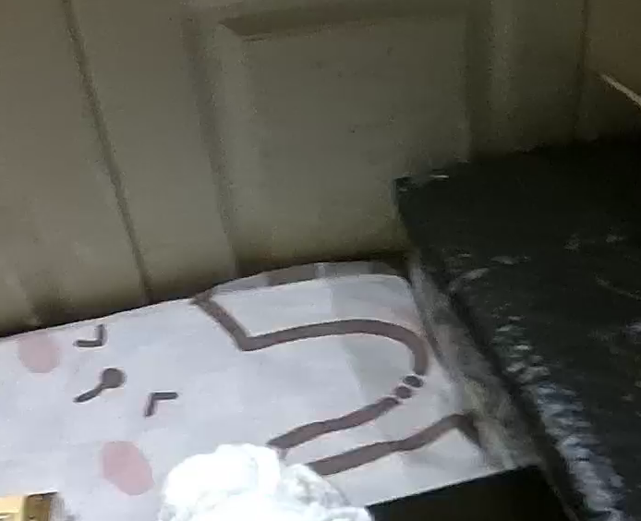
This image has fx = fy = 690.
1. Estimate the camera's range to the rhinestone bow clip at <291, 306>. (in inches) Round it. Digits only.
no rhinestone bow clip in this image
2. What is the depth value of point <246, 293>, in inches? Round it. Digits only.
20
